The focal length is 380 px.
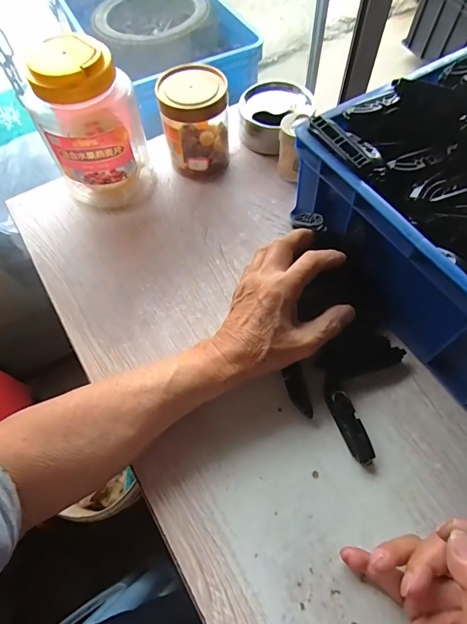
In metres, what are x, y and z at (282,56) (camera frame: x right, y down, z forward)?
(0.262, -1.367, 2.026)

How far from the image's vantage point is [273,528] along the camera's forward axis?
325 millimetres

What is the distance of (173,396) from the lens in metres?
0.324

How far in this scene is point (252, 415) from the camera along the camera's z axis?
1.219 ft

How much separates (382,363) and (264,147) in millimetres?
336

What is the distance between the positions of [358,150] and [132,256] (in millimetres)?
279

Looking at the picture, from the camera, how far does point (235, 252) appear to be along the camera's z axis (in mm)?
464

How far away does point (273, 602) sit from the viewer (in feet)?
0.986

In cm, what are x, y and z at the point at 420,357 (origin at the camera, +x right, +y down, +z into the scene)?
(19.0, 4.6, 38.4)

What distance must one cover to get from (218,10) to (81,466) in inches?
47.74

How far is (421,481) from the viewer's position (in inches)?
13.28

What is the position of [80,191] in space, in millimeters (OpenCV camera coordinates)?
(-204, -159, 503)

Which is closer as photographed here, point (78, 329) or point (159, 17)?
point (78, 329)

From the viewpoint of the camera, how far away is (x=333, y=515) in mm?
329

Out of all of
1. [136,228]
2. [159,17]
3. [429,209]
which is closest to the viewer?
[429,209]

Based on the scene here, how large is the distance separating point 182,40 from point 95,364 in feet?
3.216

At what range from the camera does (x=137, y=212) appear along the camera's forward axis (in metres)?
0.500

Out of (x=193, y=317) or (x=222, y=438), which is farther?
(x=193, y=317)

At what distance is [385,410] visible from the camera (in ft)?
1.211

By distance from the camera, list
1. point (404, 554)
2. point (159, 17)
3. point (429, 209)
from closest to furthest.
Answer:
point (404, 554) → point (429, 209) → point (159, 17)

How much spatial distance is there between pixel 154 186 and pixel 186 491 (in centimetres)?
38.2

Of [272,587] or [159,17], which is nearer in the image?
[272,587]

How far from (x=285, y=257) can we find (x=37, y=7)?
1265 millimetres
